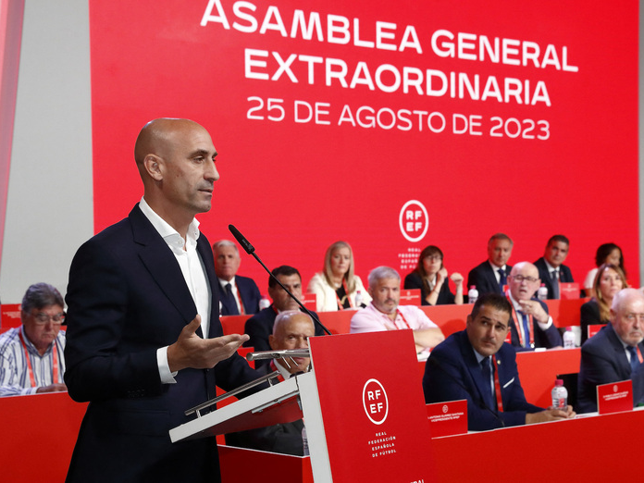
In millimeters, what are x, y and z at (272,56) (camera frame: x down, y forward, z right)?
(-1744, 7345, -467)

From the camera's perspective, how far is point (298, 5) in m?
7.48

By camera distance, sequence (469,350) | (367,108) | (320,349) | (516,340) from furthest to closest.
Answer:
(367,108) > (516,340) > (469,350) > (320,349)

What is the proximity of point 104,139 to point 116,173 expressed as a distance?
30 cm

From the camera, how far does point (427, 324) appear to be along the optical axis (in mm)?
5497

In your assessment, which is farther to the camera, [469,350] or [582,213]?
[582,213]

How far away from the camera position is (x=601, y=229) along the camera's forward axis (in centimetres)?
935

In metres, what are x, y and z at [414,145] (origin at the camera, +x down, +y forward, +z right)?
(-1.01, 8.18, 0.97)

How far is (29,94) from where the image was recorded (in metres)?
6.42

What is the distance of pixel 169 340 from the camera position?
1.60 meters

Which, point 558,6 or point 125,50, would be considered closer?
point 125,50

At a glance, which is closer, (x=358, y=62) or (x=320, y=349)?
(x=320, y=349)

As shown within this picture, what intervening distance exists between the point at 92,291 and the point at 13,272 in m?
5.29

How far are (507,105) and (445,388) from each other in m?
5.85

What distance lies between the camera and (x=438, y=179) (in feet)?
27.3

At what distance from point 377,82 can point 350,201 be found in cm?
125

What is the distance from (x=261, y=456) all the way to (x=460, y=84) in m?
6.91

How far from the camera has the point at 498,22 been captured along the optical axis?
339 inches

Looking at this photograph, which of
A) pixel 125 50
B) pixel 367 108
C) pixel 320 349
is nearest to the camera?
pixel 320 349

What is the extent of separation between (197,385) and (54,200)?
525cm

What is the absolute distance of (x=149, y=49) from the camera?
6759 millimetres

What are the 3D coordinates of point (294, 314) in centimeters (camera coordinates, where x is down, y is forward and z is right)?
(35, 370, -13)

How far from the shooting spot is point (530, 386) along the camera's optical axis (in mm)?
4246
